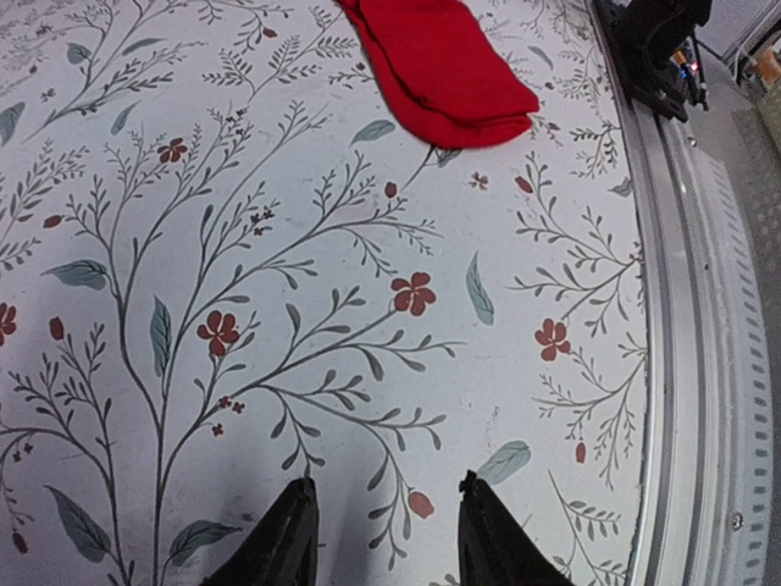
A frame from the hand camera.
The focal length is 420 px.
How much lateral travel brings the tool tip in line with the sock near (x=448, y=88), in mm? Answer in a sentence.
Relative to the jaws, the side-to-side position of the sock near (x=448, y=88) is 31 millimeters right.

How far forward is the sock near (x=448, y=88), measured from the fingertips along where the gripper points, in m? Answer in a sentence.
To be level with the sock near (x=448, y=88), the gripper must still advance 0.161 meters.

